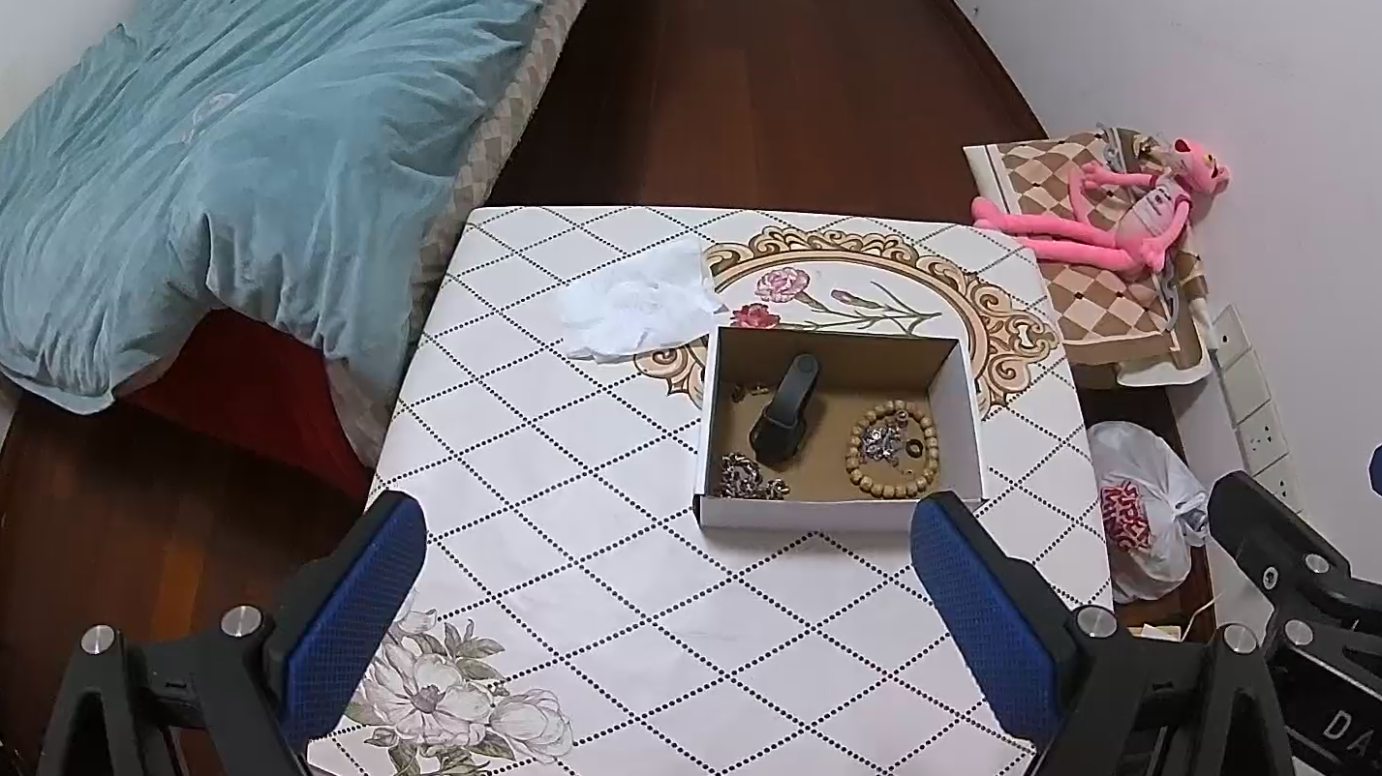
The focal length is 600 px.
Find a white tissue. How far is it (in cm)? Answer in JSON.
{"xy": [658, 300], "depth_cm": 48.5}
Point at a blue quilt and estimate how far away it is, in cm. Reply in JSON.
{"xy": [260, 147], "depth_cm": 41.0}
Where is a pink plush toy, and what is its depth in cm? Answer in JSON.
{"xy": [1147, 230], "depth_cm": 68.6}
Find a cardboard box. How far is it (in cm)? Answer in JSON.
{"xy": [867, 370], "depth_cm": 41.1}
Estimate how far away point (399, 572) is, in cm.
9.7
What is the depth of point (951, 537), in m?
0.095
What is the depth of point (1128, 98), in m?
0.829
